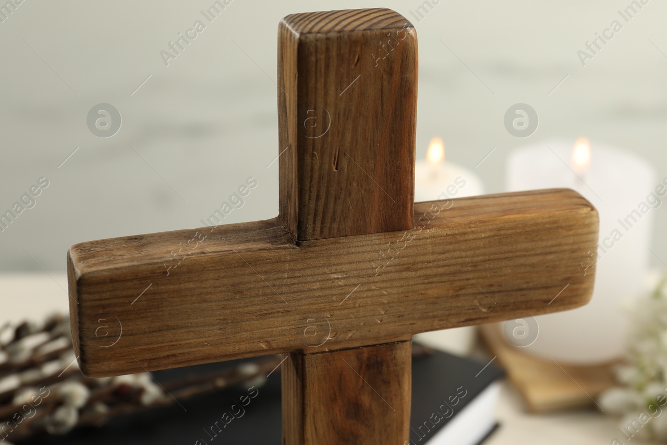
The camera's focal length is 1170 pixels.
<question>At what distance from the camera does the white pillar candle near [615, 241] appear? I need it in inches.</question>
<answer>20 inches.</answer>
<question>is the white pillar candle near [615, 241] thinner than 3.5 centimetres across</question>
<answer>No.</answer>
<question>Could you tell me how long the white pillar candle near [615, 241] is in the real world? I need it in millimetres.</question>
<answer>100 millimetres.</answer>
